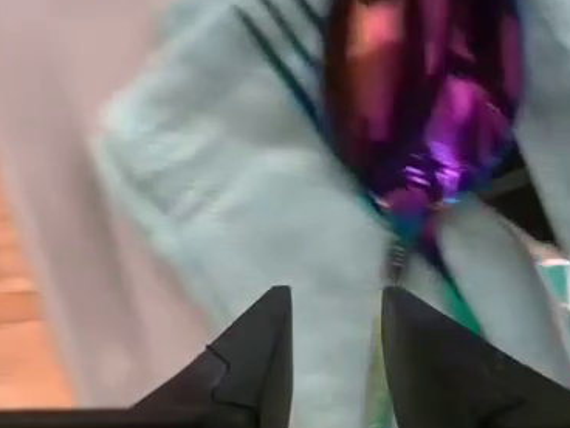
Q: Reading the objects left to right like words in a sentence, does the green fork @ (298, 89) come after or before the iridescent purple metal spoon @ (428, 75)?
A: before
Q: Would a robot be mistaken if it reported that the iridescent purple metal spoon @ (428, 75) appears left of the green fork @ (298, 89) in the camera image?
A: yes
